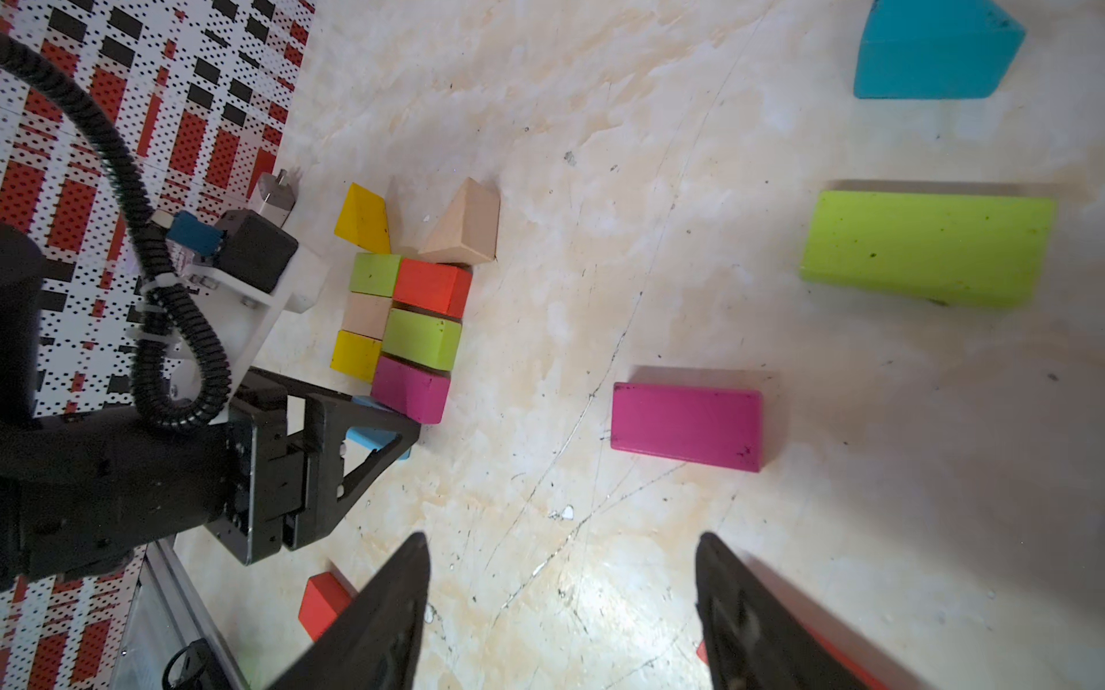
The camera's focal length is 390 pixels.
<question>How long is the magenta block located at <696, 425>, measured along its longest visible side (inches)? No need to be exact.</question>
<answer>2 inches</answer>
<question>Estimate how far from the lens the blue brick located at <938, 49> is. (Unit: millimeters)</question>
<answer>126 millimeters</answer>
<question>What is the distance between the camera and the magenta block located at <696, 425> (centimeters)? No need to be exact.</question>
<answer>16 centimeters</answer>
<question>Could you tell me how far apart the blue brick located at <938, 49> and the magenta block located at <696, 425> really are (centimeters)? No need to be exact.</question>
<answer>14 centimeters</answer>
